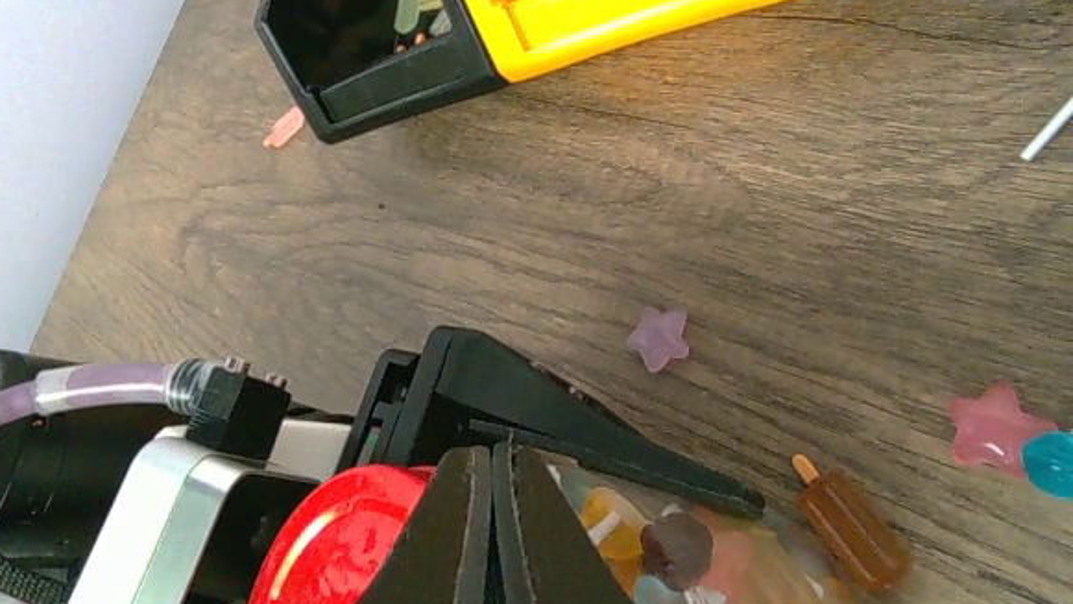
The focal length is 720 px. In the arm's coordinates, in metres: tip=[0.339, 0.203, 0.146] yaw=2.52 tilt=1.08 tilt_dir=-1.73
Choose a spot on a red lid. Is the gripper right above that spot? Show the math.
Red lid: pixel (331, 545)
Where the gripper would land: (797, 542)
Error right in the picture ≈ -0.035 m
Error up in the picture ≈ -0.005 m
Picture right, in the arm's axes = (cos(yaw), sin(yaw)) = (cos(2.52), sin(2.52)) = (-0.813, 0.582)
Picture up, in the arm's axes = (-sin(yaw), cos(yaw)) = (-0.582, -0.813)
Move = error right × picture right + error up × picture up = -0.035 × (-0.813, 0.582) + (-0.005) × (-0.582, -0.813) = (0.031, -0.016) m
Target = tip + move = (0.339, 0.203) + (0.031, -0.016) = (0.370, 0.187) m
Length of the move = √(0.031² + (-0.016)²) = 0.035 m
Lined up (within 0.02 m)? 0.035 ≥ 0.02, so no
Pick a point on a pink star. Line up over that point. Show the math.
Pink star: pixel (992, 425)
Where the gripper would land: (797, 542)
Error right in the picture ≈ 0.046 m
Error up in the picture ≈ 0.025 m
Picture right, in the arm's axes = (cos(yaw), sin(yaw)) = (cos(2.52), sin(2.52)) = (-0.813, 0.582)
Picture up, in the arm's axes = (-sin(yaw), cos(yaw)) = (-0.582, -0.813)
Move = error right × picture right + error up × picture up = 0.046 × (-0.813, 0.582) + 0.025 × (-0.582, -0.813) = (-0.052, 0.006) m
Target = tip + move = (0.339, 0.203) + (-0.052, 0.006) = (0.287, 0.209) m
Length of the move = √((-0.052)² + 0.006²) = 0.052 m
Lined up before the move (within 0.02 m)? 0.052 ≥ 0.02, so no
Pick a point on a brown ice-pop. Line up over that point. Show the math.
Brown ice-pop: pixel (874, 553)
Where the gripper would land: (797, 542)
Error right in the picture ≈ 0.014 m
Error up in the picture ≈ -0.002 m
Picture right, in the arm's axes = (cos(yaw), sin(yaw)) = (cos(2.52), sin(2.52)) = (-0.813, 0.582)
Picture up, in the arm's axes = (-sin(yaw), cos(yaw)) = (-0.582, -0.813)
Move = error right × picture right + error up × picture up = 0.014 × (-0.813, 0.582) + (-0.002) × (-0.582, -0.813) = (-0.010, 0.010) m
Target = tip + move = (0.339, 0.203) + (-0.010, 0.010) = (0.329, 0.213) m
Length of the move = √((-0.010)² + 0.010²) = 0.014 m
Lined up before the move (within 0.02 m)? 0.014 < 0.02, so yes
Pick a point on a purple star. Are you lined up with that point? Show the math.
Purple star: pixel (656, 337)
Where the gripper would land: (797, 542)
Error right in the picture ≈ -0.037 m
Error up in the picture ≈ 0.064 m
Picture right, in the arm's axes = (cos(yaw), sin(yaw)) = (cos(2.52), sin(2.52)) = (-0.813, 0.582)
Picture up, in the arm's axes = (-sin(yaw), cos(yaw)) = (-0.582, -0.813)
Move = error right × picture right + error up × picture up = -0.037 × (-0.813, 0.582) + 0.064 × (-0.582, -0.813) = (-0.007, -0.074) m
Target = tip + move = (0.339, 0.203) + (-0.007, -0.074) = (0.332, 0.129) m
Length of the move = √((-0.007)² + (-0.074)²) = 0.074 m
Lined up (within 0.02 m)? 0.074 ≥ 0.02, so no
